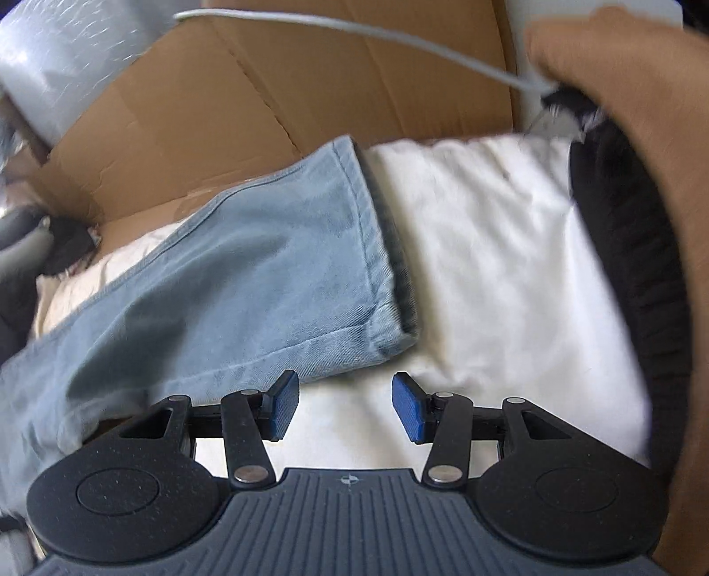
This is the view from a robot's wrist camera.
From this vantage point, how far off is pixel (389, 309)? Roughly is fine. Tell me briefly. -> Its depth is about 0.16m.
Give me the direct distance from pixel (389, 309) to pixel (516, 378). Roughly is fine. Tell me briefly. -> ~0.07m
Estimate depth: pixel (199, 198). Roughly is fine. Tell me briefly. -> I'd estimate 0.38m.
camera to pixel (423, 253) distance pls
Roughly is fine. Tell me briefly. -> Pixel (423, 253) sits about 0.19m away.
What depth would a depth sensor at the camera report for pixel (223, 132)? Roughly is fine. Tell me briefly. -> Around 0.31m.
Distance of pixel (221, 501) from the lens? Roughly is fine. Tell me briefly. -> 0.05m or so.
How far from the camera would you say pixel (309, 125) is? Roughly is fine. Tell me briefly. -> That's 0.29m.
Depth of pixel (516, 378) from the viewer? Roughly is fine. Tell me briefly. -> Depth: 0.14m.
